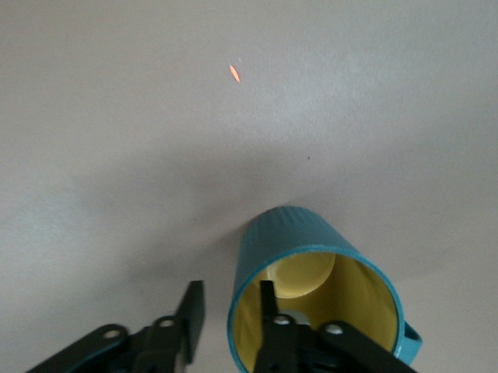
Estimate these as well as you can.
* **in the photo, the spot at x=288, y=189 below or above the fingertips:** Above.
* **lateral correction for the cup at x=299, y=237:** Right 35 millimetres.
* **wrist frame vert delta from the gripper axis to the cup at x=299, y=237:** Up 36 millimetres.
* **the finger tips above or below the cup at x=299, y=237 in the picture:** Below.
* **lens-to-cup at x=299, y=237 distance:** 151 millimetres.
